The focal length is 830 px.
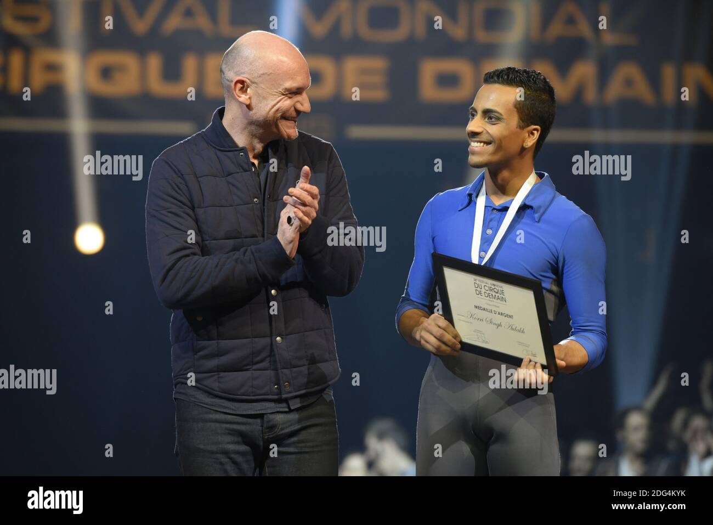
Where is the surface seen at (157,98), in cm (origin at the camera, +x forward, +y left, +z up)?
(392, 94, 78)

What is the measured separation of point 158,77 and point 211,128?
1.44m

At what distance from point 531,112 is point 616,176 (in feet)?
4.63

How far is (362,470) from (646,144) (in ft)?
6.94

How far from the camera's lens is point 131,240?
3.94 meters

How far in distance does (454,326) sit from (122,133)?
2064 mm

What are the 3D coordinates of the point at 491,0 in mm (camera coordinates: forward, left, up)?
(4039, -660, 1280)

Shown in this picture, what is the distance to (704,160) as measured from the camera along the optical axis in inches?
162

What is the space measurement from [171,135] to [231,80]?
1391 mm

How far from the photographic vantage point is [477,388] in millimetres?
2715

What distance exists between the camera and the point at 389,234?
3975 millimetres

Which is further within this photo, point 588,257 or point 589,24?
point 589,24

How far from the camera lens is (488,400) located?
2.70 meters

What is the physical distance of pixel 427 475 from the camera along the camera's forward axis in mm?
2756

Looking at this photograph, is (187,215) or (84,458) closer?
(187,215)

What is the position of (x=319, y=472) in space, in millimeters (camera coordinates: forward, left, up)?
(2559, 115, -648)

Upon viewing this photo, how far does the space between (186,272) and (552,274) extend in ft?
3.88

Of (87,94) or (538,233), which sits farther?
(87,94)

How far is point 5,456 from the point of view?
3.83 meters

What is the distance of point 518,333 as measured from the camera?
259 cm

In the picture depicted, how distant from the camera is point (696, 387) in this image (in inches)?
158
